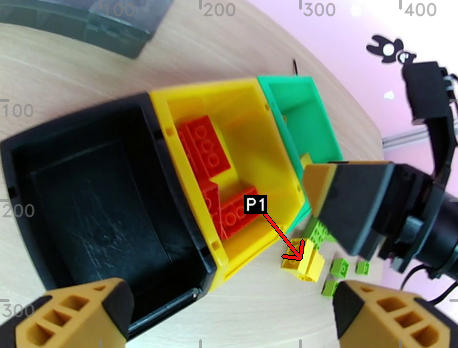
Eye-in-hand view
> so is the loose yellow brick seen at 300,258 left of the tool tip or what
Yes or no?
No.
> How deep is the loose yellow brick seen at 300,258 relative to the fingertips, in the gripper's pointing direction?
0.162 m.
